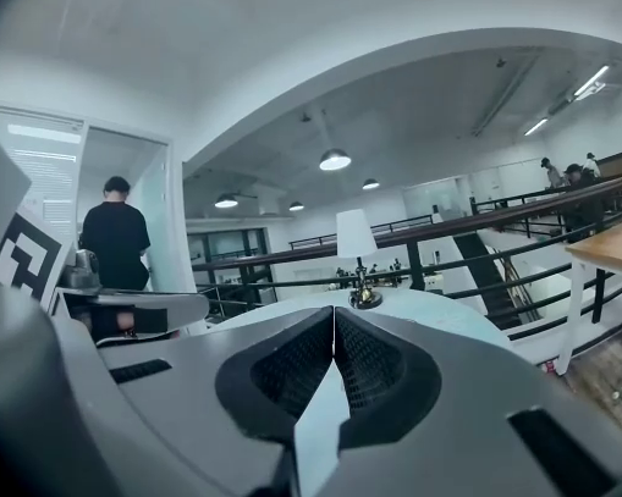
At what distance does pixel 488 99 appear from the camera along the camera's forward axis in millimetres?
2019

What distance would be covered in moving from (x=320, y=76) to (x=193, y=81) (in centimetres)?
198.2

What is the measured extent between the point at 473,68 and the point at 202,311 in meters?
4.13

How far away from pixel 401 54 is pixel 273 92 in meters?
0.97

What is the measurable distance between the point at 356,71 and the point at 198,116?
187.4 cm

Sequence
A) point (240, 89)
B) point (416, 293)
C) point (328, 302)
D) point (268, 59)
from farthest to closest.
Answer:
point (240, 89) → point (268, 59) → point (328, 302) → point (416, 293)

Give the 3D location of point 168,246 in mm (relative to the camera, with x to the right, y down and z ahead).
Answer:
(-1460, 17, 1693)

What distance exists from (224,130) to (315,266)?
5.07 m

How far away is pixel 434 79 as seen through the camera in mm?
1852

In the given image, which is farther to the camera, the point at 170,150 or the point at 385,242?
the point at 170,150

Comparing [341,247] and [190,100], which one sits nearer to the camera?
[341,247]

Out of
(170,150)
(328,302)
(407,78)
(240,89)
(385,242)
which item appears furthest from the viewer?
(407,78)

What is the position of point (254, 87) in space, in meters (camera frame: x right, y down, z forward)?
(-0.534, -1.353, 1.222)

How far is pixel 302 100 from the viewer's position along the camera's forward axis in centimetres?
116.8

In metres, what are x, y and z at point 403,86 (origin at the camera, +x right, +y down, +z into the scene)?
(1.460, -2.626, 2.069)

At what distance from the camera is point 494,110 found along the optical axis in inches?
88.43

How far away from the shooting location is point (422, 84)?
6.556ft

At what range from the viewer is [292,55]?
3.323 ft

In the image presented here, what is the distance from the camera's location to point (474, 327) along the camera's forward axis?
1.146 feet

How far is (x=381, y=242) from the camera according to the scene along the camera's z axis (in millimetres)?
964

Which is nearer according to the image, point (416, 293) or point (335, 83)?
point (416, 293)

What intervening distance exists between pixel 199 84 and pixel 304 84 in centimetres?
180.0

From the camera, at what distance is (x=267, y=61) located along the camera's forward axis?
3.766ft
